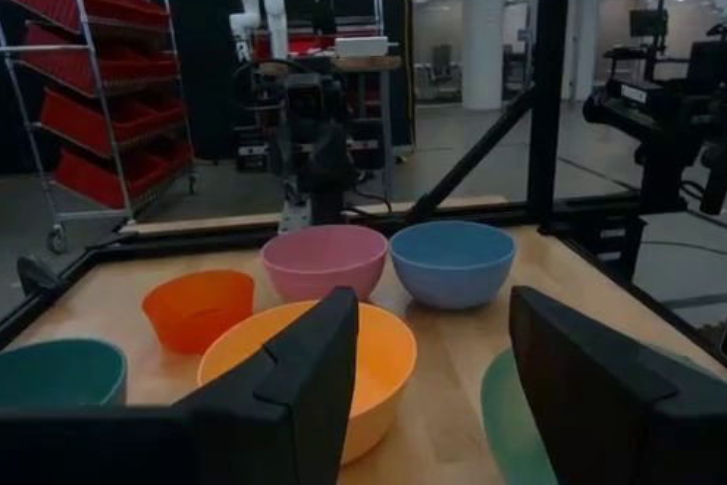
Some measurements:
Is the greenish bowl located at (x=62, y=374) left or right of the robot hand?
(A) right
(B) left
(B) left

How far is the greenish bowl located at (x=62, y=374) from where the picture was taken?
(A) 20.1 cm
(B) 39.0 cm
(B) 39.0 cm

Quick one: in the hand's frame, is the greenish bowl located at (x=62, y=374) up or down from the tool line, and how far?
(A) 19.4 cm up
(B) 19.4 cm down
(B) 19.4 cm down

